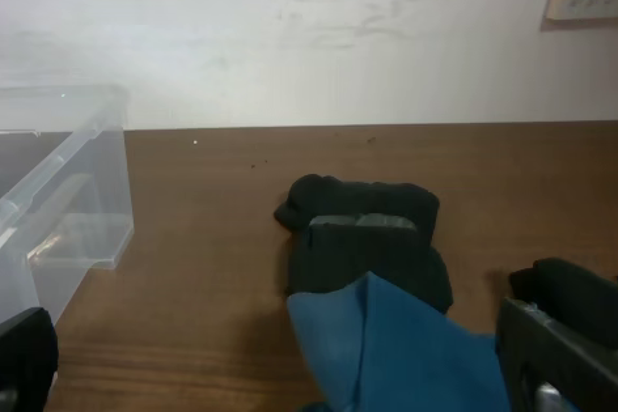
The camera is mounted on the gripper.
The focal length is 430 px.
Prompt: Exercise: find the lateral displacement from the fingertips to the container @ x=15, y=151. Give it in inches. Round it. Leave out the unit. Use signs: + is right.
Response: -9

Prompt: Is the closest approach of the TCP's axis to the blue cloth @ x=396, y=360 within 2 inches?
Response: no

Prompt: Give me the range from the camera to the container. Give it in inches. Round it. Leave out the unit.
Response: 16

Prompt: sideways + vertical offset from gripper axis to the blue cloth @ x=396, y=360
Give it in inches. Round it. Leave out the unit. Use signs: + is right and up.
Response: (3, -4)

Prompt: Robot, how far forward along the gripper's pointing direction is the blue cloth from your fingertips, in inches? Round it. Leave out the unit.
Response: 3

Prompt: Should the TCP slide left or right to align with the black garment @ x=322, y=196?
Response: right

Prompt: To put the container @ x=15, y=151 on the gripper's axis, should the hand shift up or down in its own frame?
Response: down

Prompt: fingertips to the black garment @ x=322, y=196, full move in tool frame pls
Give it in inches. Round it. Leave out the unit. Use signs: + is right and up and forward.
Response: (2, -5, 11)

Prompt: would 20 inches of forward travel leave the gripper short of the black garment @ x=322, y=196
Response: no

